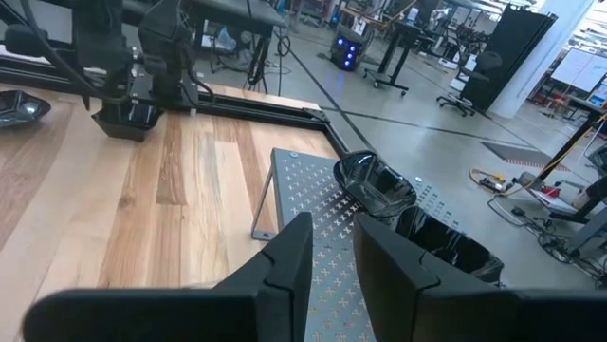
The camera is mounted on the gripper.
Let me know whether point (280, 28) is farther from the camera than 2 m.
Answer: no
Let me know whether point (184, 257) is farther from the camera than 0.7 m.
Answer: no
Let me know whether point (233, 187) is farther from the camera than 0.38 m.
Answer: yes
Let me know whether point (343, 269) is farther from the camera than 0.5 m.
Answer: no
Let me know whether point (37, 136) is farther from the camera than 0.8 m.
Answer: no
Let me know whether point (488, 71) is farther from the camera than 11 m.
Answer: no
